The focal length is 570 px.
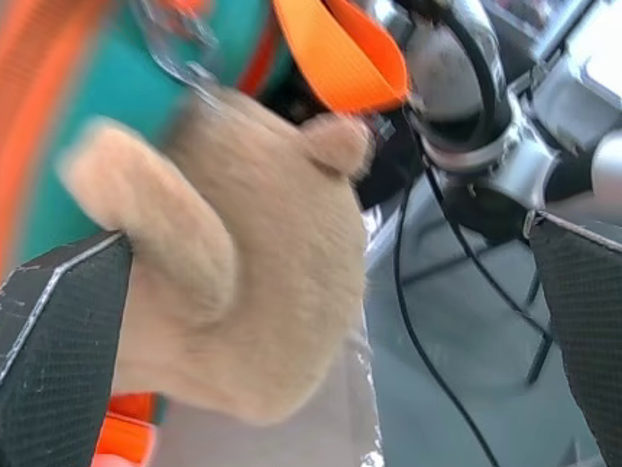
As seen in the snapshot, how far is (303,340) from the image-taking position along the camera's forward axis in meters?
0.129

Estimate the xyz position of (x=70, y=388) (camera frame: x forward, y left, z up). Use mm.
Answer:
(73, 31, -20)

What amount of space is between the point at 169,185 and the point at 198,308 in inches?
1.10

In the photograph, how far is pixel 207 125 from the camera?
0.121m

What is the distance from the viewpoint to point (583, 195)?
13.32 inches

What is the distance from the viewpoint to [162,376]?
126 mm

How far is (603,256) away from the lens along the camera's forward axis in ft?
0.272

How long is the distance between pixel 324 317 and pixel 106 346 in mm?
56

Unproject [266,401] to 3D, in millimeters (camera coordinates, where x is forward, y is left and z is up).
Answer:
(130, 10, -38)

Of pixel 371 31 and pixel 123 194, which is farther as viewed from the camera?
pixel 371 31

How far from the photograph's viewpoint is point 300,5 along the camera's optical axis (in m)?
0.138

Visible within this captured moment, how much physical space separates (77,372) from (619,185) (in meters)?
0.324

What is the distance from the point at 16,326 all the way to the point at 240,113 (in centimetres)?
7.5

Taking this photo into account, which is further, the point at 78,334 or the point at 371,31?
the point at 371,31

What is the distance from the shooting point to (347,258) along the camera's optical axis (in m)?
0.135

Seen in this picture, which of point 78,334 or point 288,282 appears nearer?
point 78,334

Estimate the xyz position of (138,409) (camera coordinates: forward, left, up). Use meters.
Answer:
(0.204, 0.062, -0.064)

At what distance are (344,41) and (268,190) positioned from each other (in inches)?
1.85

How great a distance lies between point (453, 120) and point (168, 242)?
27.4 cm

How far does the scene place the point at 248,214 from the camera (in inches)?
4.86

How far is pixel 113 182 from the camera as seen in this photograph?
0.306 ft
